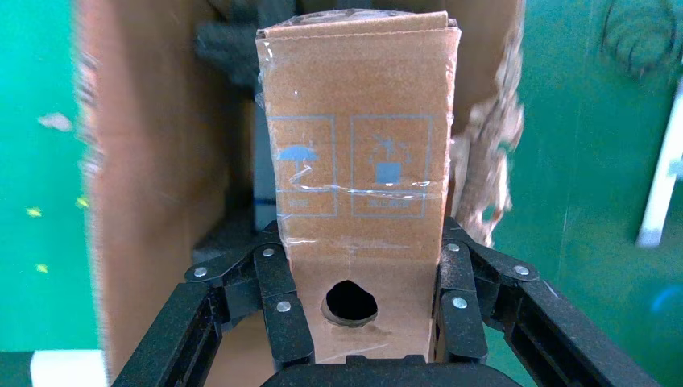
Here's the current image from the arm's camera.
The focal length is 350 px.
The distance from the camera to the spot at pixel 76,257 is 45.2 cm.
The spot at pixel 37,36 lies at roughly 38.9 cm from the camera.
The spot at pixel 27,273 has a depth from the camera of 45.4 cm.
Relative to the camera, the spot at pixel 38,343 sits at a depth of 48.0 cm.
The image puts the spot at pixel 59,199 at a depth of 43.1 cm.
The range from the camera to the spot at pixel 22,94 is 40.3 cm.
